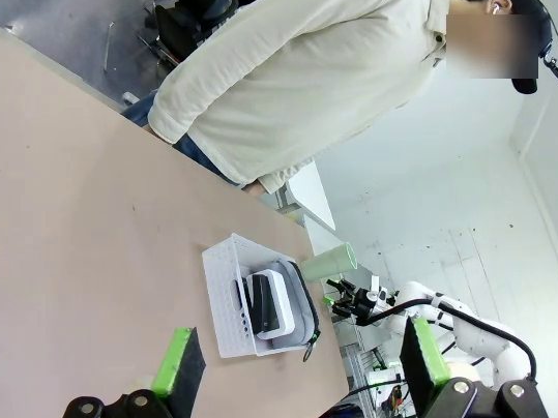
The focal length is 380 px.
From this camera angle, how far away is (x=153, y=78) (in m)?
2.527

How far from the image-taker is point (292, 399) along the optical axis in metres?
0.754

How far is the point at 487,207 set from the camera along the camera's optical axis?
349.1 centimetres

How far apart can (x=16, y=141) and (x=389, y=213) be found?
3.936 metres

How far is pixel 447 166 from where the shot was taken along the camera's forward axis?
386.6 cm

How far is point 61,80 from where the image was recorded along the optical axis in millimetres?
464

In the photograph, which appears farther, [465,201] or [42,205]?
[465,201]

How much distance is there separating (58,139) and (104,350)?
27.6cm

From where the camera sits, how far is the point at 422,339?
0.116 m

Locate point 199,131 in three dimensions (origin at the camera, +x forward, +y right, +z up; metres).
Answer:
(0.785, -0.171, 0.166)

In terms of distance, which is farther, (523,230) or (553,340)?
(523,230)

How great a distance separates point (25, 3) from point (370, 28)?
1897mm

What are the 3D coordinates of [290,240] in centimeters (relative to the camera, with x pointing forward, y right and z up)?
(112.7, 3.4, -9.5)

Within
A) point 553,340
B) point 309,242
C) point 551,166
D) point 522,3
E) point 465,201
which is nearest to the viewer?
point 522,3

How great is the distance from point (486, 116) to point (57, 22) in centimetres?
368.5

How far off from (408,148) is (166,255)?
3448 millimetres

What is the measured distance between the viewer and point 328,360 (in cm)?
104.2

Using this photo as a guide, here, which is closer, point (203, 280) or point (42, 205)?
point (42, 205)

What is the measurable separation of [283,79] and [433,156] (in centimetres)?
343.4

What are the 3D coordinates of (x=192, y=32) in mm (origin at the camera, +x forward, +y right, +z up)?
(2253, -570, 1169)

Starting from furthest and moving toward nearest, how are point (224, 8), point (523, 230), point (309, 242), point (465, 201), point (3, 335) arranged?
point (465, 201), point (523, 230), point (224, 8), point (309, 242), point (3, 335)

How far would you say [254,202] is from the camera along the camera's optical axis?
0.983 metres

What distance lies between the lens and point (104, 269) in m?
0.435
